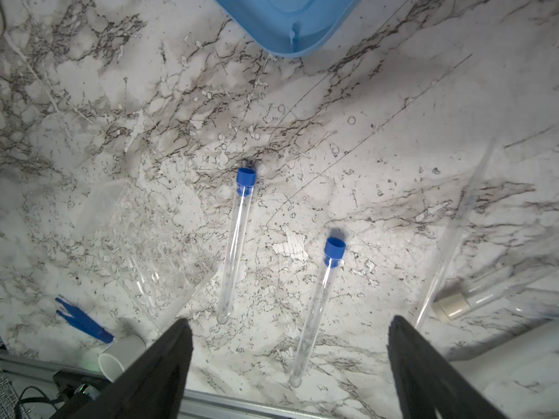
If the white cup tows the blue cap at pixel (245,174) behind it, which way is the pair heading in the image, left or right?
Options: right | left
left

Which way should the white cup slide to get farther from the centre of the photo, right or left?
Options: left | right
left

